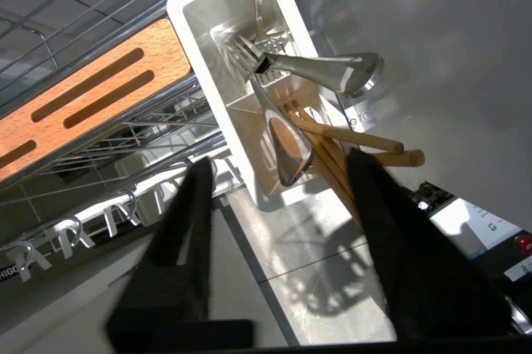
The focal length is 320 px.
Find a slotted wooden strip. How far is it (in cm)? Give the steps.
Location: (145, 64)
Endpoints: (43, 93), (71, 141)
Apparent size = √((71 - 43)² + (141 - 93)²) = 56 px
Physical size ≈ 4.4 cm
Distance = focal length · physical size / apparent size = 320 · 4.4 / 56 = 25.1 cm
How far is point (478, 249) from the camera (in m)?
0.503
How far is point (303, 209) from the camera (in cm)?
77.3
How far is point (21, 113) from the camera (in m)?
0.266
